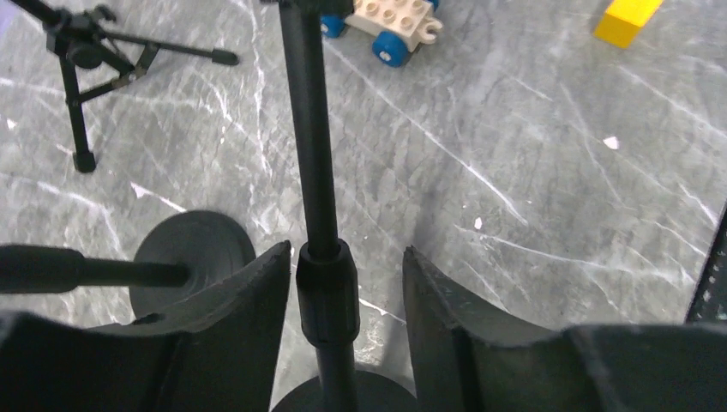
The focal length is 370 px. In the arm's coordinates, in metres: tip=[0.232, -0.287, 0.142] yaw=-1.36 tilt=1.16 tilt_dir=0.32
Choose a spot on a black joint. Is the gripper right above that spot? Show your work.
Black joint: at (327, 278)
Going straight down, the gripper lands at: (347, 251)
Gap right in the image ≈ -0.003 m
Gap up in the image ≈ -0.012 m
Image right, in the arm's axes = (cos(yaw), sin(yaw)) = (cos(-1.36), sin(-1.36)) = (0.209, -0.978)
Image up, in the arm's axes = (-sin(yaw), cos(yaw)) = (0.978, 0.209)
Move = gap right * image right + gap up * image up = -0.003 * (0.209, -0.978) + (-0.012) * (0.978, 0.209) = (-0.012, 0.000) m
Target = tip + move = (0.232, -0.287) + (-0.012, 0.000) = (0.220, -0.287) m
Distance to move = sqrt((-0.012)^2 + 0.000^2) = 0.012 m
Lined up (within 0.02 m)? 0.012 < 0.02, so yes
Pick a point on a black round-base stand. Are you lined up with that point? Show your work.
Black round-base stand: at (198, 240)
Going straight down, the gripper lands at: (347, 251)
Gap right in the image ≈ -0.156 m
Gap up in the image ≈ 0.028 m
Image right, in the arm's axes = (cos(yaw), sin(yaw)) = (cos(-1.36), sin(-1.36)) = (0.209, -0.978)
Image up, in the arm's axes = (-sin(yaw), cos(yaw)) = (0.978, 0.209)
Move = gap right * image right + gap up * image up = -0.156 * (0.209, -0.978) + 0.028 * (0.978, 0.209) = (-0.005, 0.158) m
Target = tip + move = (0.232, -0.287) + (-0.005, 0.158) = (0.227, -0.129) m
Distance to move = sqrt((-0.005)^2 + 0.158^2) = 0.158 m
Lined up (within 0.02 m)? 0.158 >= 0.02, so no
